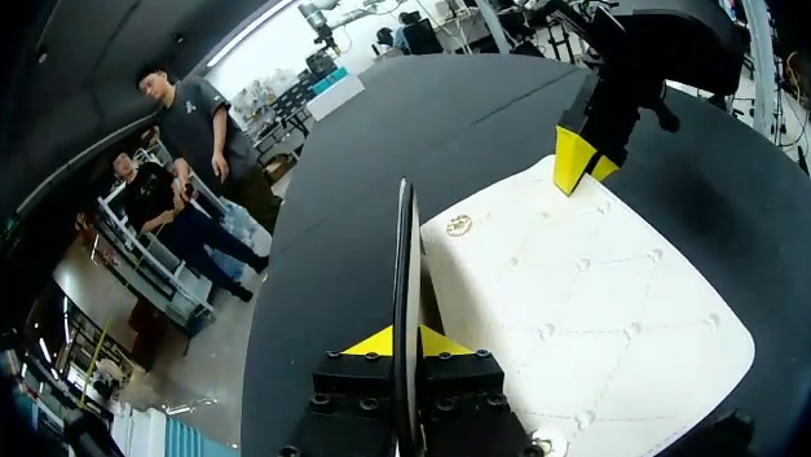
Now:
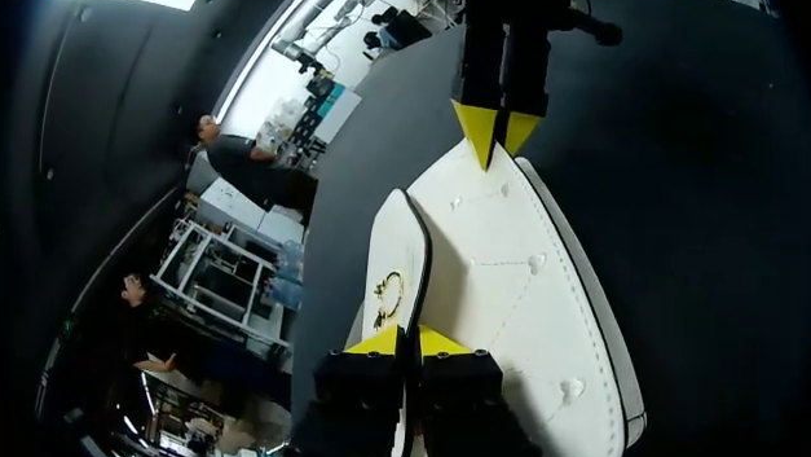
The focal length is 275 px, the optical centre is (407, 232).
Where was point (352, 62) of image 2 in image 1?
[360, 51]
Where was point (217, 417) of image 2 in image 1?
[127, 364]
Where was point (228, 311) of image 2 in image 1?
[162, 258]
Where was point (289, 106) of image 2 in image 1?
[282, 73]
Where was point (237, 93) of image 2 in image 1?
[238, 43]
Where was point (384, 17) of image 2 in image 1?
[407, 18]
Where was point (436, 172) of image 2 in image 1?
[504, 189]
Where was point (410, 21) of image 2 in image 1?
[429, 31]
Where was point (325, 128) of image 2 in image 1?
[318, 105]
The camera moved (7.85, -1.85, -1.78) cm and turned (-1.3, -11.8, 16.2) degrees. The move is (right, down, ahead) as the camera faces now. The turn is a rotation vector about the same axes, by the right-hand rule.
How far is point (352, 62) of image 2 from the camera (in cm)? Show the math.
In image 1: (360, 51)
Lens distortion: too large to triangulate
Estimated depth ≈ 490.8 cm
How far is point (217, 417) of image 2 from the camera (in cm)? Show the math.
In image 1: (127, 364)
Lens distortion: too large to triangulate
Estimated depth ≈ 243.2 cm
